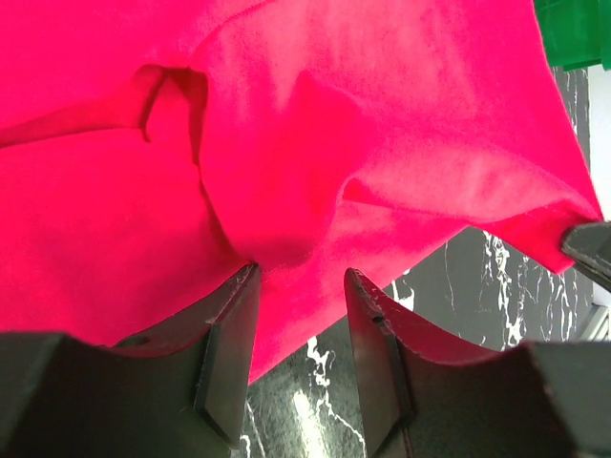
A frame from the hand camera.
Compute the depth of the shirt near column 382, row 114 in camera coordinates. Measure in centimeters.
15

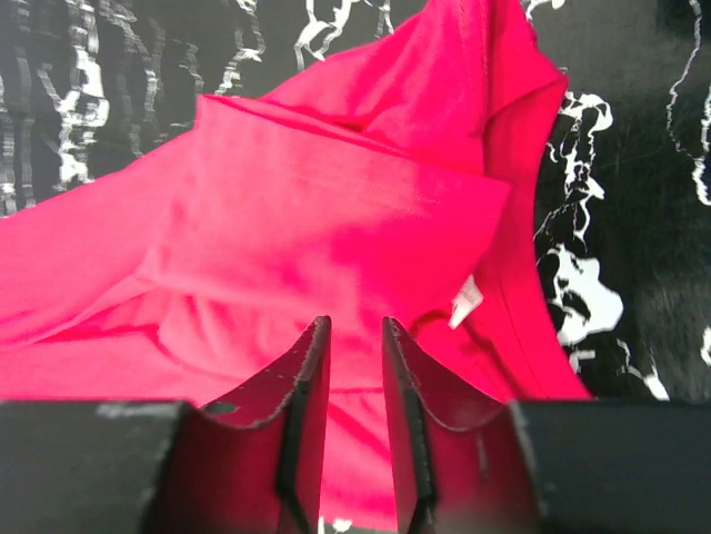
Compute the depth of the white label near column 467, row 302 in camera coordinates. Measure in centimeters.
19

